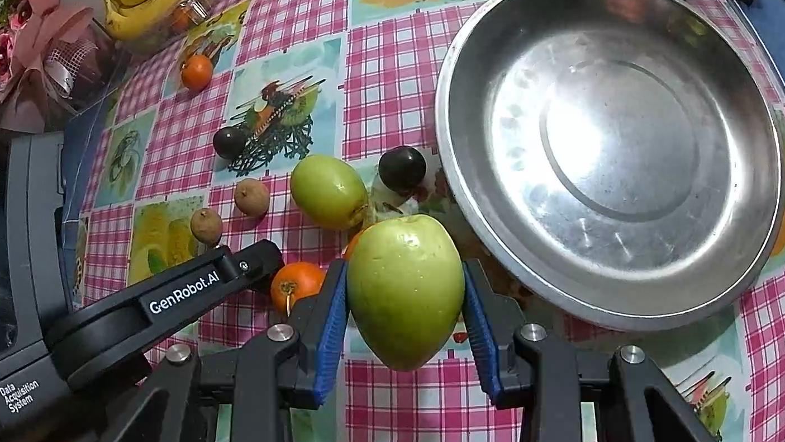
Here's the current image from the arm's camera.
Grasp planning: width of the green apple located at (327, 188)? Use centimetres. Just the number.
4.9
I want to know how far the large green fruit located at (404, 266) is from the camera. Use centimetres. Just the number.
9.8
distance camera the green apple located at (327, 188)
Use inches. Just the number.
7.1
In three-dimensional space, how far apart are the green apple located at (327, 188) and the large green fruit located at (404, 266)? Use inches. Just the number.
3.7
